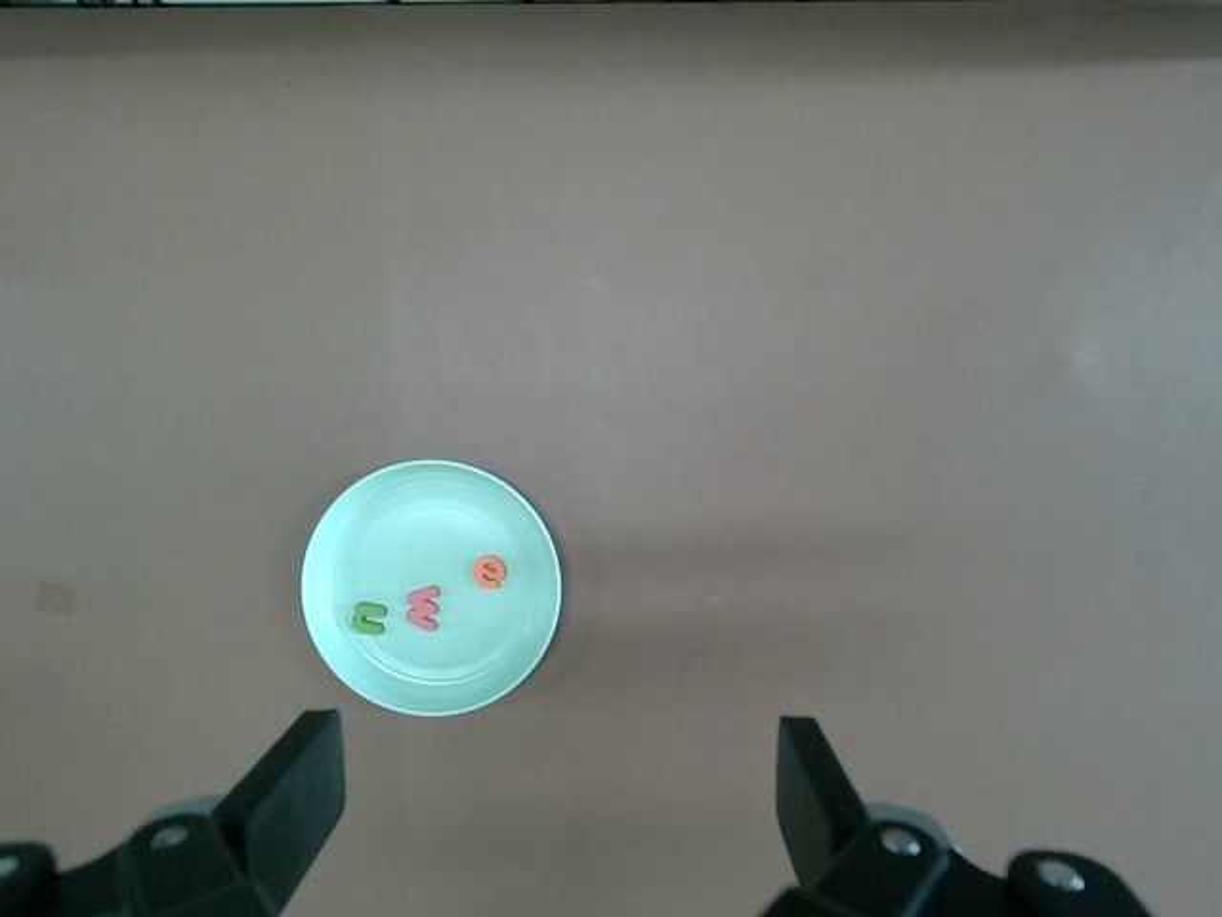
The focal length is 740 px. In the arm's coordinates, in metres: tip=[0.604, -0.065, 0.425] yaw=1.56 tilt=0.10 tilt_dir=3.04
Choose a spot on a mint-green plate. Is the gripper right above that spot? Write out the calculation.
Mint-green plate: at (426, 625)
Where the gripper would land: (592, 527)
Gap right in the image ~ -0.132 m
Gap up in the image ~ -0.076 m
Image right, in the arm's axes = (cos(yaw), sin(yaw)) = (cos(1.56), sin(1.56)) = (0.011, 1.000)
Image up, in the arm's axes = (-sin(yaw), cos(yaw)) = (-1.000, 0.011)
Move = gap right * image right + gap up * image up = -0.132 * (0.011, 1.000) + (-0.076) * (-1.000, 0.011) = (0.075, -0.133) m
Goal = tip + move = (0.604, -0.065) + (0.075, -0.133) = (0.679, -0.198) m
Length of the move = sqrt(0.075**2 + (-0.133)**2) = 0.153 m
Lined up (within 0.02 m)? 0.153 >= 0.02, so no
